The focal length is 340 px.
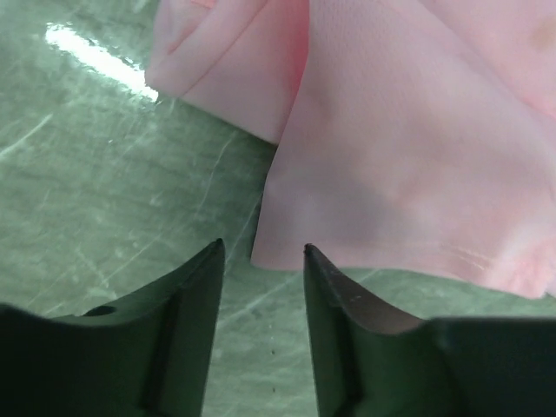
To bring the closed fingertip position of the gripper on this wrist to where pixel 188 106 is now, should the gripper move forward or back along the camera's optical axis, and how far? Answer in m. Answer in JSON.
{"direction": "back", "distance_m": 0.022}

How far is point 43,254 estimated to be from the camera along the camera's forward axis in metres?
0.15

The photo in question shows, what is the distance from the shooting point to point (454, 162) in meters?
0.16

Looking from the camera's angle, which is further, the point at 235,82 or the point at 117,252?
the point at 117,252

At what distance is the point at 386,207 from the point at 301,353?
115 millimetres

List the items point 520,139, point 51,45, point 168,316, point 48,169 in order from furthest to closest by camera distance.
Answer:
point 520,139
point 48,169
point 51,45
point 168,316

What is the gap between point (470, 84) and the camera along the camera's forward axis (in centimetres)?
13.7

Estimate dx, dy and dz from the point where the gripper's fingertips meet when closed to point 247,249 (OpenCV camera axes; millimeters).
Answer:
(-9, 1, 18)

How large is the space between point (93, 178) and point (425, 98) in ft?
0.46

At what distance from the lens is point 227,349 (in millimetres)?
207

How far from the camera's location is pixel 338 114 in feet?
0.45

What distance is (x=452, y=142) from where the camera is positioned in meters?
0.15

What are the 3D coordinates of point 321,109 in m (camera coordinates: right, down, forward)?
(0.017, -0.040, 0.134)

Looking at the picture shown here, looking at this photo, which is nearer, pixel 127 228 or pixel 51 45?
pixel 51 45

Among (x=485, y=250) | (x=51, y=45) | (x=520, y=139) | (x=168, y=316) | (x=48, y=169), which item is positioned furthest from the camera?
(x=485, y=250)

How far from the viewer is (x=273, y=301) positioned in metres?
0.19

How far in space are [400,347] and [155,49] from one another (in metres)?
0.12

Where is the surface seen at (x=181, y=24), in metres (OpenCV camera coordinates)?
(-0.032, -0.062, 0.112)

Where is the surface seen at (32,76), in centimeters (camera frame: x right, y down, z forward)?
(-8.3, -4.6, 11.4)

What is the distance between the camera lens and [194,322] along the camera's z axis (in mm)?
96

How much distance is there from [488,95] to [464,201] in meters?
0.05

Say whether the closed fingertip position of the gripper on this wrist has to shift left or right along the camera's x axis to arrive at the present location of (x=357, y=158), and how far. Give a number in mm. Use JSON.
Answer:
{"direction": "right", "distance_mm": 41}

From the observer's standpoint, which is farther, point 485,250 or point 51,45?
point 485,250

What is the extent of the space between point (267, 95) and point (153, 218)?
0.240 ft

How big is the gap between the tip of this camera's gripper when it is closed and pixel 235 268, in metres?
0.03

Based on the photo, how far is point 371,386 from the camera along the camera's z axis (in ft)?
0.17

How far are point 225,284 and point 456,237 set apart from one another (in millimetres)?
126
